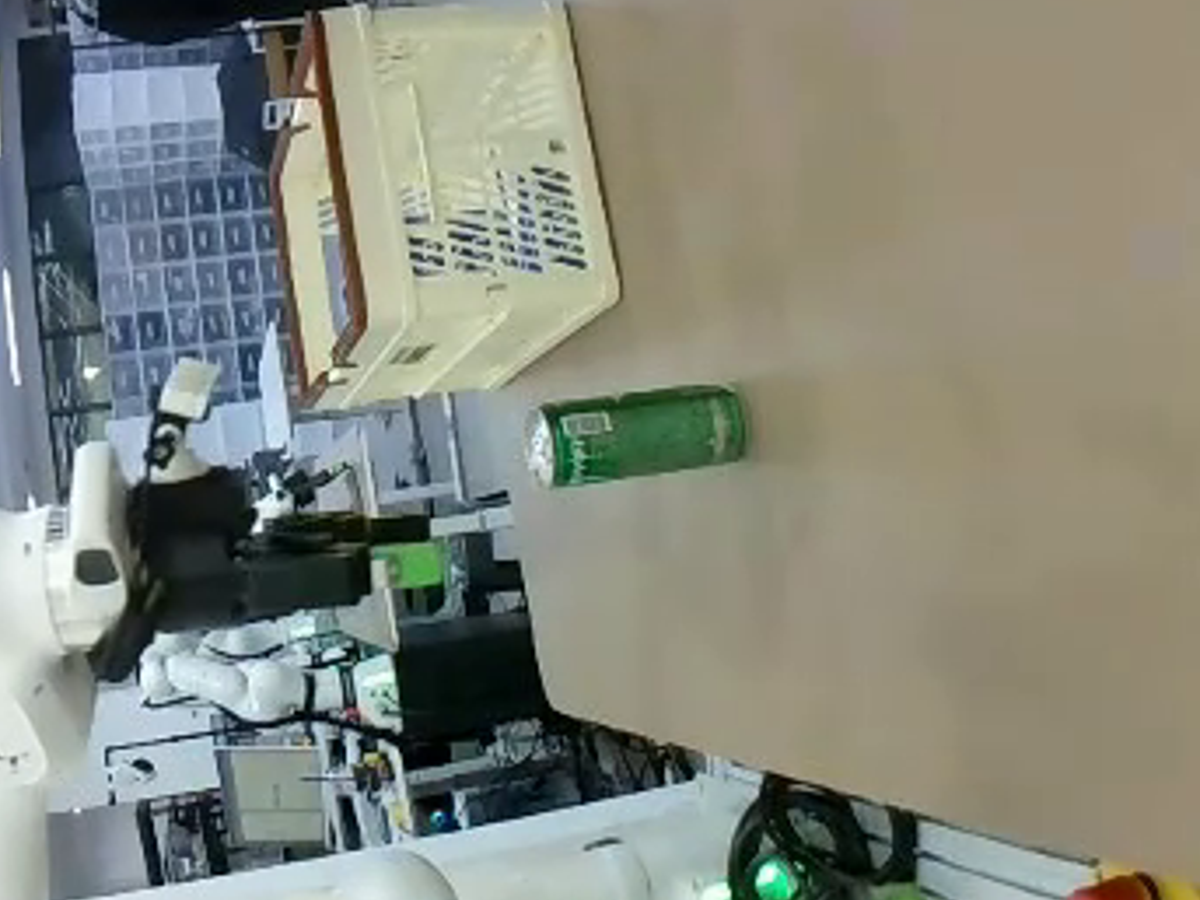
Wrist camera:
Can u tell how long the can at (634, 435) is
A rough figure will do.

Roughly 14 centimetres

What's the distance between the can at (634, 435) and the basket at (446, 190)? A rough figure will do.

Roughly 29 centimetres

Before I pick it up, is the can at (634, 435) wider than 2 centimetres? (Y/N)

Y

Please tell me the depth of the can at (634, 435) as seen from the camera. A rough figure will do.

Roughly 77 centimetres

